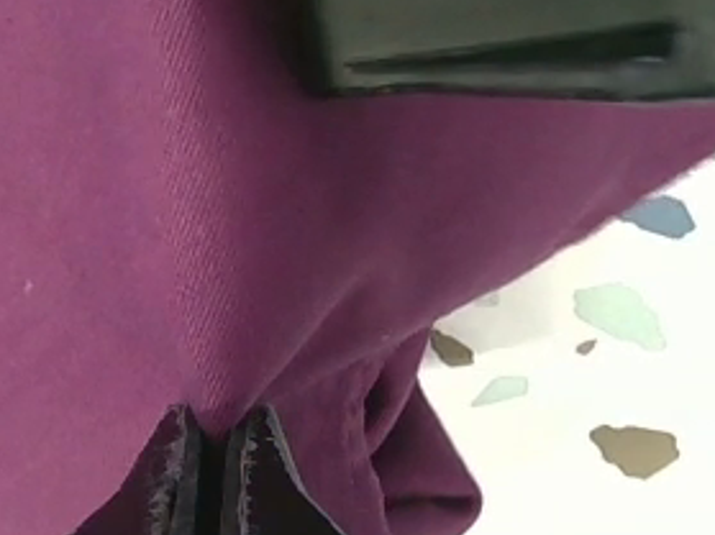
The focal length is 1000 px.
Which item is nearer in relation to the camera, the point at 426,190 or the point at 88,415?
the point at 426,190

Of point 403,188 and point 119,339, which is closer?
point 403,188

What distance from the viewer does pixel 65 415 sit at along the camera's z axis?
192 mm

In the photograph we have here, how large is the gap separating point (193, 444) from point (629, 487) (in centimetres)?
15.0

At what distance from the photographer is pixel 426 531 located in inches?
8.56

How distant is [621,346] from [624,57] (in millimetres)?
154

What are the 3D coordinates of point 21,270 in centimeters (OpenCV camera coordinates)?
(-6.3, 0.1, 18.4)

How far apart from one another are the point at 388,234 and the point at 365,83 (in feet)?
0.09

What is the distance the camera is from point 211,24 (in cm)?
12.2

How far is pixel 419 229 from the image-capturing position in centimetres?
14.9

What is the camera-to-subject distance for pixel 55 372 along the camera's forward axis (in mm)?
190

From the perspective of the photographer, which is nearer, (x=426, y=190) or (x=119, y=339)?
(x=426, y=190)

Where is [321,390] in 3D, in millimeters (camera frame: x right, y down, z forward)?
(-6, 20, 159)

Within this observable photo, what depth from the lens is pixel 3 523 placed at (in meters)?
0.21

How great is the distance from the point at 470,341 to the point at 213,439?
0.389 ft

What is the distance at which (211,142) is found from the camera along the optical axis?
0.12 metres

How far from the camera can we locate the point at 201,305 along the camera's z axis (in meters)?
0.13

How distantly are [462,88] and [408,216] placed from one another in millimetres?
40

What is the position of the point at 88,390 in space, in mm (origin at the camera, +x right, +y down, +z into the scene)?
(-52, 24, 188)

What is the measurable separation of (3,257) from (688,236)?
140mm

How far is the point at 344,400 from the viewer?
0.549 ft
